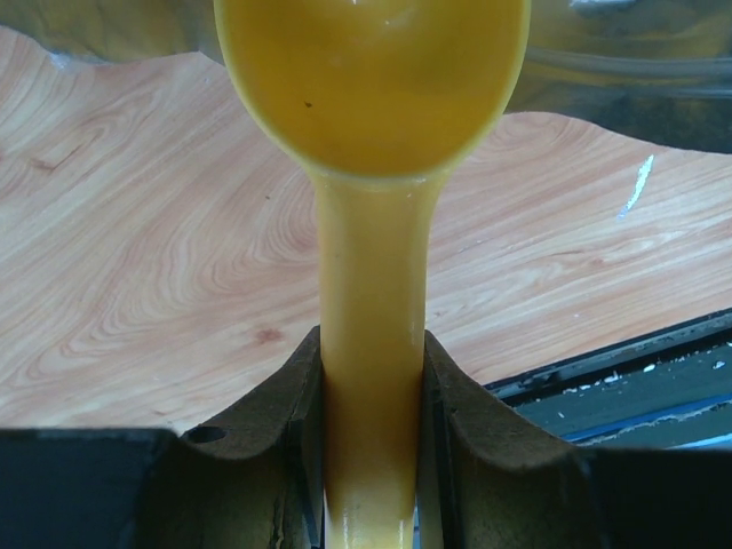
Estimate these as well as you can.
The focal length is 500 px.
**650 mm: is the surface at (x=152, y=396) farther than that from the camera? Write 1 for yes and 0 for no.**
0

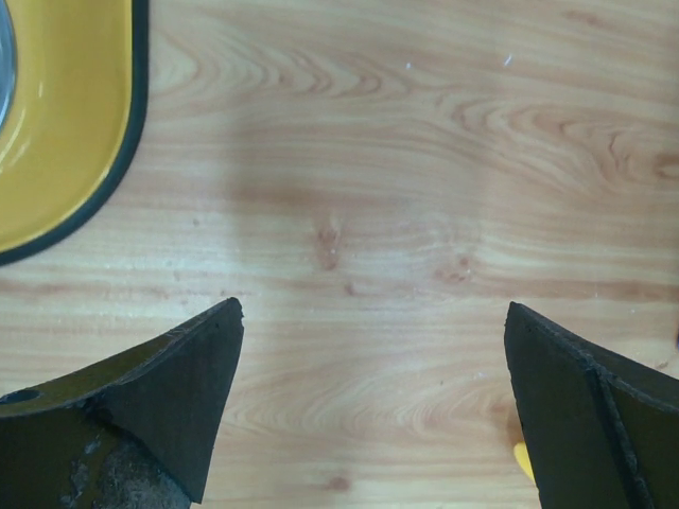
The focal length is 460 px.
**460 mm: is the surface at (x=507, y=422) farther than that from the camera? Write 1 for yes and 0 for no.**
0

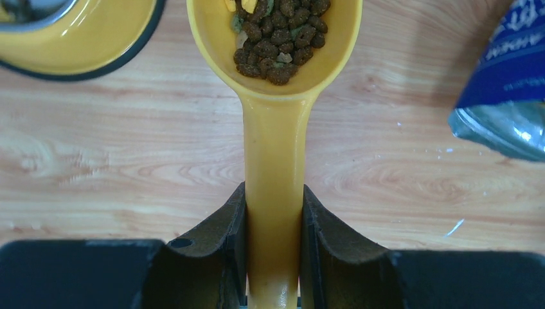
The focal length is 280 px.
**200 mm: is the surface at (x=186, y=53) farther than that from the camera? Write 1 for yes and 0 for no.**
1

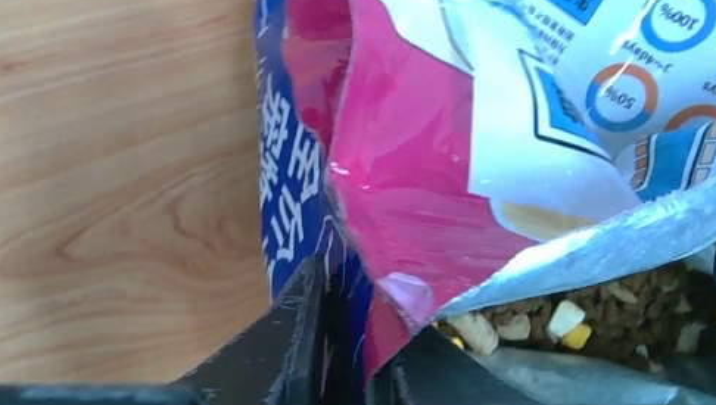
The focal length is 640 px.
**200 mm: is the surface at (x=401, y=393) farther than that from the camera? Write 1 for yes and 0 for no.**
0

